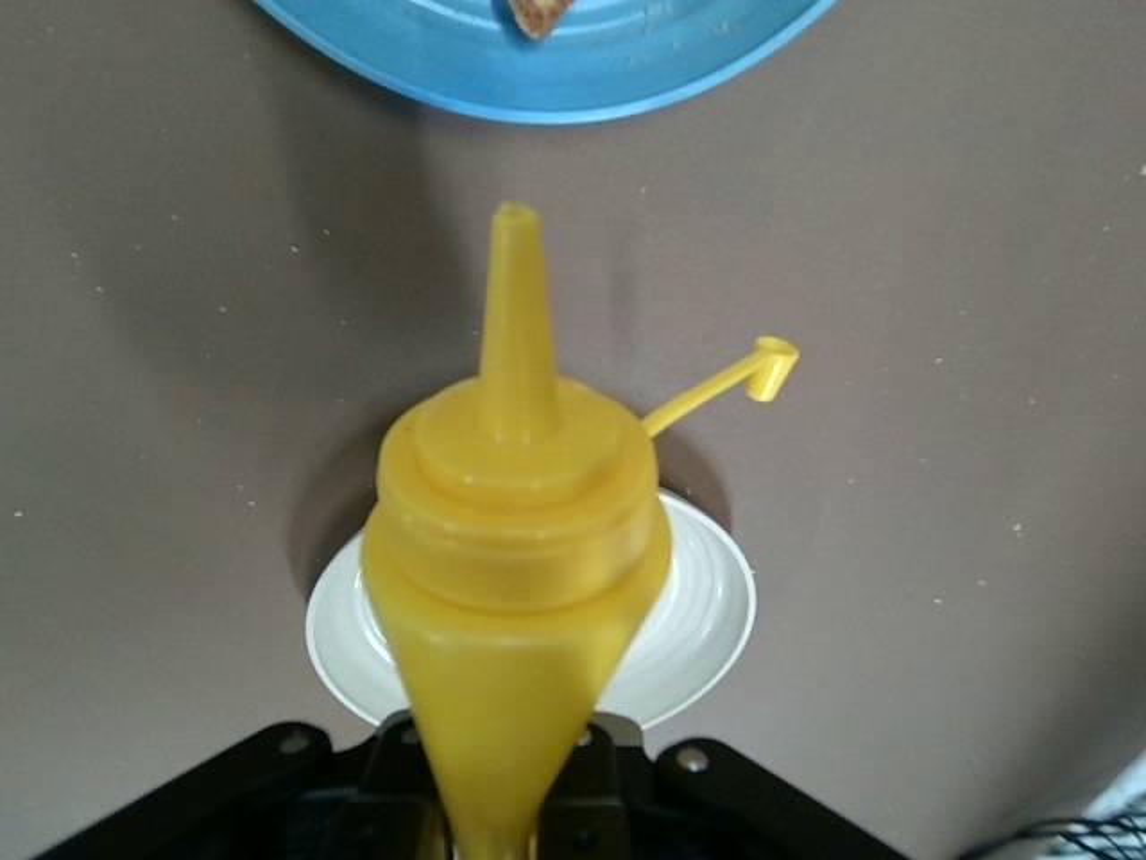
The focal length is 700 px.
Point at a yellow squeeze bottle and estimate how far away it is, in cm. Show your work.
Location: (514, 545)
Endpoints: (378, 471), (646, 612)
Size in pixels = √((646 - 378)² + (612 - 471)²) = 303 px
True size ≈ 4.3 cm
Distance = focal length × true size / size in pixels = 700 × 4.3 / 303 = 9.9 cm
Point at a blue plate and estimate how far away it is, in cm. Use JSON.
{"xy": [618, 58], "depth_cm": 18.1}
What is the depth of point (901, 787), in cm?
53.2
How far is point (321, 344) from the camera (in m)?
0.240
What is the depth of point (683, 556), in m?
0.315
